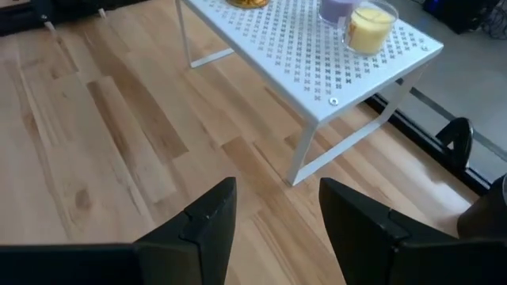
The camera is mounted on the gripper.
Question: Quick one: gripper-relative move to the purple candle seen at <338, 11>, all three components?
Answer: 9.3 cm right, then 10.0 cm up, then 26.7 cm forward.

Question: Quick one: gripper-relative move to the yellow candle seen at <372, 20>, all three components?
Answer: 11.4 cm right, then 8.4 cm up, then 20.9 cm forward.

